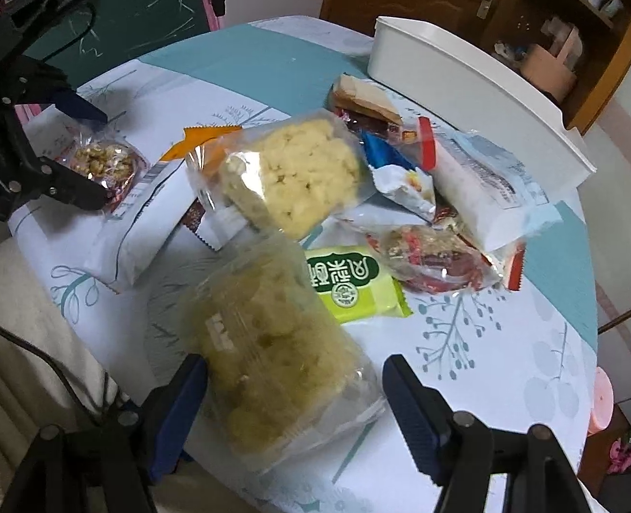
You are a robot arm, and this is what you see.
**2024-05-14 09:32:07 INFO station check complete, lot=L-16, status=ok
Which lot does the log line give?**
The log line gives lot L-16.

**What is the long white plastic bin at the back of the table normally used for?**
Holding or storing things

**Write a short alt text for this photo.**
Robot grippers around a table scattered with packaged snacks, with an empty-looking white bin at the back.

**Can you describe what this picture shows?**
Several packaged foods lie on a table with a white and teal patterned cover, with dark gripper jaws reaching in from the edges and a white bin behind them.

**What distance is the point at (232, 28) from the camera at? (in millimeters)**
roughly 383 mm

**The point at (518, 139) is how far from the camera? (in millimeters)**
roughly 260 mm

**Camera distance of the point at (290, 305)? (in millimeters)**
roughly 114 mm

**How far from the camera would you say the green packet seen at (354, 282) is? (in millimeters)**
roughly 146 mm

